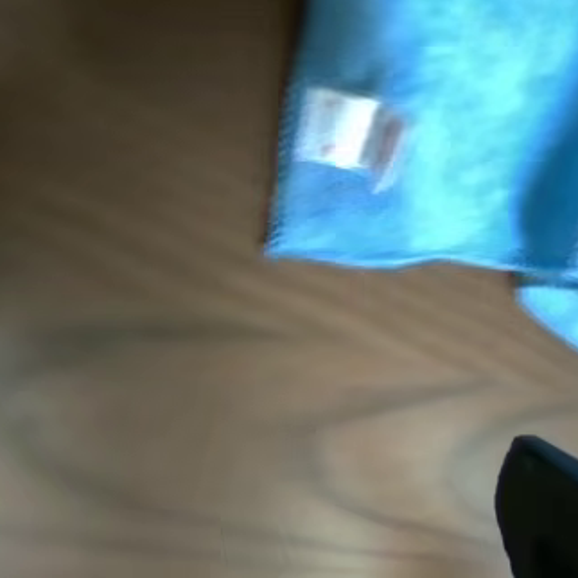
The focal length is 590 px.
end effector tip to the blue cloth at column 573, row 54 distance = 7.9 inches
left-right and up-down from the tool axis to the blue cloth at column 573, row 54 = right by 4.9 inches; up by 1.8 inches
